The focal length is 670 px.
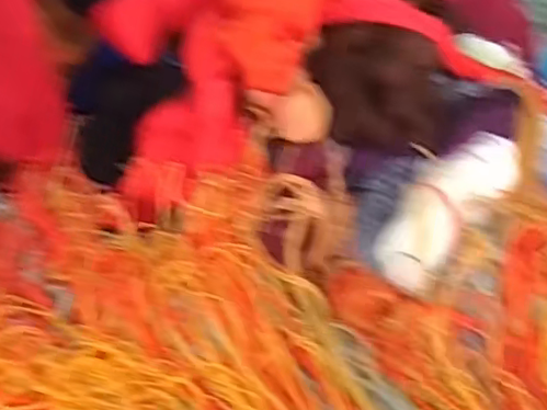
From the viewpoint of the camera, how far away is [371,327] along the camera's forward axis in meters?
0.599

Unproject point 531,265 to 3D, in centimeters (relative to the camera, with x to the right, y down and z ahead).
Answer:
(21.3, 5.0, 56.5)

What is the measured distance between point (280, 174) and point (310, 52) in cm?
13.2

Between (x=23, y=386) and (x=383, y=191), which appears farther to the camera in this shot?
(x=383, y=191)

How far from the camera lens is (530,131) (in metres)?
0.614

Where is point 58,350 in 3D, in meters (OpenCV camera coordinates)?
(-0.178, 0.120, 0.551)

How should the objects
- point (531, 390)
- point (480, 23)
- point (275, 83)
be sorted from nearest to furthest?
point (531, 390) → point (275, 83) → point (480, 23)

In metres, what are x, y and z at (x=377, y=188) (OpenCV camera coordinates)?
(0.096, -0.016, 0.625)

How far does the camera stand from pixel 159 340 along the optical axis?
55.6 centimetres

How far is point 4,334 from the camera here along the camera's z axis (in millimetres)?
564

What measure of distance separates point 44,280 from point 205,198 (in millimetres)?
162

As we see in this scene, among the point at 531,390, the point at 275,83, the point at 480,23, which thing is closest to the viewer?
the point at 531,390

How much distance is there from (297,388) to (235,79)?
27.1 cm

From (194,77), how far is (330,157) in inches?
5.69

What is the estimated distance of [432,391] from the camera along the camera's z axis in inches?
21.73

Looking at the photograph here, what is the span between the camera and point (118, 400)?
20.48 inches

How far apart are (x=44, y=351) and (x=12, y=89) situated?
225 mm

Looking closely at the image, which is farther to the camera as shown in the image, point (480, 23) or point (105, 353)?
point (480, 23)

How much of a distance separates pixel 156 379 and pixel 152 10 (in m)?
0.330

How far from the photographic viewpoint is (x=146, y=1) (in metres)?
0.613

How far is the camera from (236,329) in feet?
1.834

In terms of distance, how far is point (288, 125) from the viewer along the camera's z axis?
0.605m
